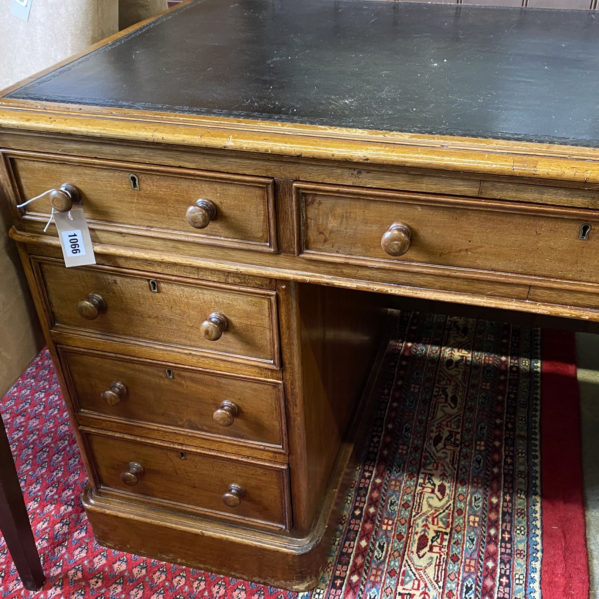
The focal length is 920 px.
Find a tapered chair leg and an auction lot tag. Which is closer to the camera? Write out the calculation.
Tapered chair leg: pixel (5, 494), depth ≈ 143.7 cm
Auction lot tag: pixel (75, 238), depth ≈ 123.6 cm
Compare the depths: 123.6 < 143.7
Answer: auction lot tag
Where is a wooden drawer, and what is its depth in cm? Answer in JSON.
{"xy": [152, 198], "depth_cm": 118.5}
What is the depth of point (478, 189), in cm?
107.1
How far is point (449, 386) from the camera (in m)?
1.992
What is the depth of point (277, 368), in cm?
130.6
